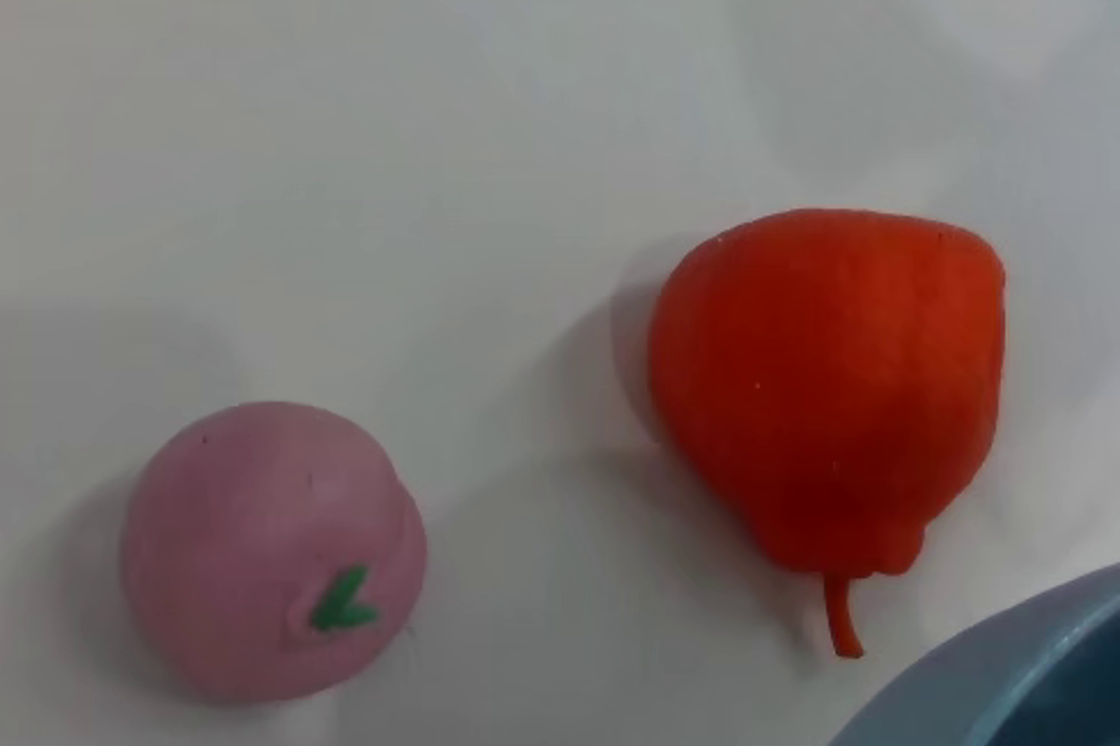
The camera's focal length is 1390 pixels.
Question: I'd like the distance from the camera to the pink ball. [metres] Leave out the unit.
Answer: 0.27

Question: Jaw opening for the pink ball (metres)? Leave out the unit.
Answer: 0.06

